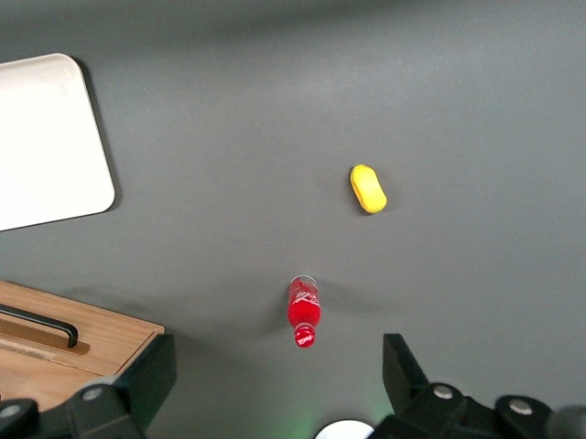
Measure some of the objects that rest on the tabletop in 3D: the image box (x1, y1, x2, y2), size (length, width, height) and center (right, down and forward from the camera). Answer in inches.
red soda bottle: [288, 275, 320, 348]; [1.9, 1.9, 6.8]; [0.6, 5.4, 22.6] in
yellow object: [350, 164, 387, 213]; [3.3, 1.7, 1.8]; [4.9, -2.1, 23.9] in

